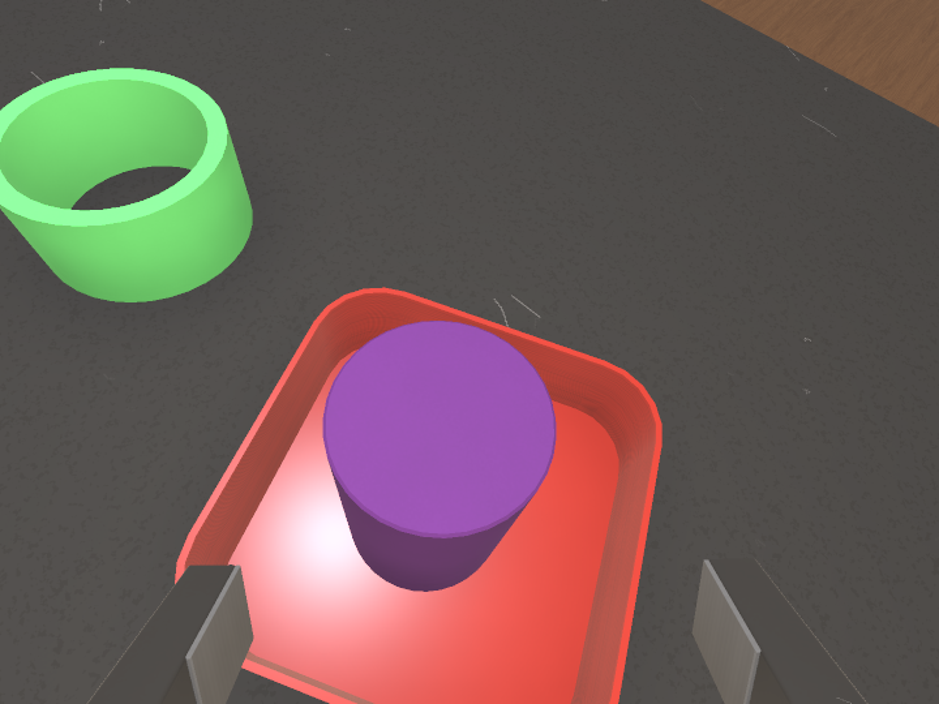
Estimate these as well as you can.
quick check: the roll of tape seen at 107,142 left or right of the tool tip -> Left.
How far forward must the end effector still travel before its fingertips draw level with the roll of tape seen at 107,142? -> 19.3cm.
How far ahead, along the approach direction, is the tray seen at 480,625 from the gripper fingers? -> 5.9cm.
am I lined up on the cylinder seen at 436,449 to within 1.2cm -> No.
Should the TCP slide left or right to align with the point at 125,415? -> Left.
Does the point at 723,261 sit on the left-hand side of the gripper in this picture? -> No.
